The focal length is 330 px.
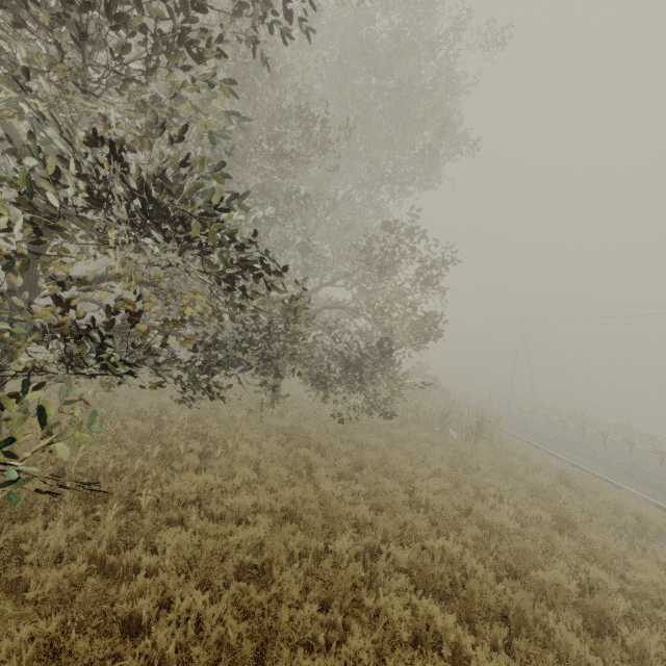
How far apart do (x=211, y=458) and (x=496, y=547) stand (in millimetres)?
6755

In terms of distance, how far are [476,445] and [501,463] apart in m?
2.80

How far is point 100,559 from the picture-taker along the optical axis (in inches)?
185

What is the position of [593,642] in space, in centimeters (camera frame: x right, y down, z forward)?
(363, 431, 463)

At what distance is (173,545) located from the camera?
4.89 meters

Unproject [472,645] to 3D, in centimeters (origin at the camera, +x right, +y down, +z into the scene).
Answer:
(184, 411, 438)

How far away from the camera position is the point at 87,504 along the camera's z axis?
5863 mm

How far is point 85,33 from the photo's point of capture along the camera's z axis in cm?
293

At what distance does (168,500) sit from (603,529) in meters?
10.1

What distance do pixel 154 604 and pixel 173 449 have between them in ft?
15.6

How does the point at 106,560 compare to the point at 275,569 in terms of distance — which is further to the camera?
the point at 106,560

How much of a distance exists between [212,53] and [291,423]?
1209 cm

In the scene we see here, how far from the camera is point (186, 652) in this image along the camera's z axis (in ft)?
11.8

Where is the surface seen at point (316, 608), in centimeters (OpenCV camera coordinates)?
(-20, 343, 414)

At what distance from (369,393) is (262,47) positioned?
9.07m

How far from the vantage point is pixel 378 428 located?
15117 mm

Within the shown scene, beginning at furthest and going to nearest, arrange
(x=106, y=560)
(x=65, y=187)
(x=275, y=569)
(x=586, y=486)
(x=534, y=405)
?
1. (x=534, y=405)
2. (x=586, y=486)
3. (x=106, y=560)
4. (x=275, y=569)
5. (x=65, y=187)

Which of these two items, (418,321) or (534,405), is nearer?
(418,321)

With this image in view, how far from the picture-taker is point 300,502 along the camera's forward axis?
22.8 feet

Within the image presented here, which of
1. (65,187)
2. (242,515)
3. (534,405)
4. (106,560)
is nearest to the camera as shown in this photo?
(65,187)

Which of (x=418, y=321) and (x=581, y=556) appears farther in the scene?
(x=418, y=321)

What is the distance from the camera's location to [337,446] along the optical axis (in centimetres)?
1109

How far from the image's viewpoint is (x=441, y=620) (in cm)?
426
